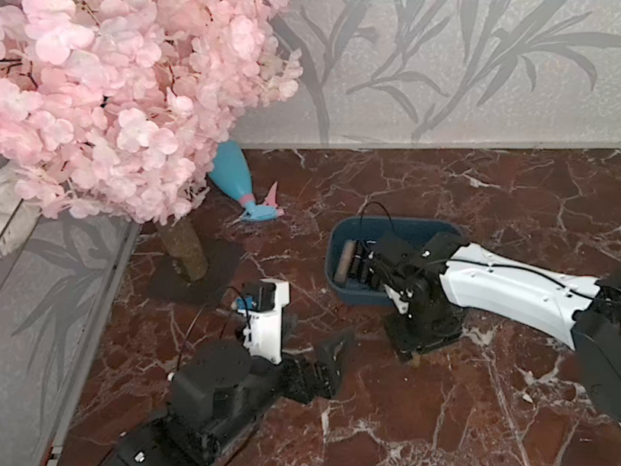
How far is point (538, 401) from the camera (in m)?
0.88
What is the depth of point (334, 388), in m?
0.64
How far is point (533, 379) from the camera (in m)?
0.91
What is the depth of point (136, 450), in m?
0.52
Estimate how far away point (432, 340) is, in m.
0.81
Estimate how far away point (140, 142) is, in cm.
55.0
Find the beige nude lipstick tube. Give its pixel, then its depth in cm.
(342, 276), 101.0 cm
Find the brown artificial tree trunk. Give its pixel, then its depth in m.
(180, 241), 0.921 m
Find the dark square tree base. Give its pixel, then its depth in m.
(167, 282), 1.008 m
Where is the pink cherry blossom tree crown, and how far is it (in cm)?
(97, 93), 59.9 cm
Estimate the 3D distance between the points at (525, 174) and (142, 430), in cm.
87.6
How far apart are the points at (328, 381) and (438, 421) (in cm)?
29.6
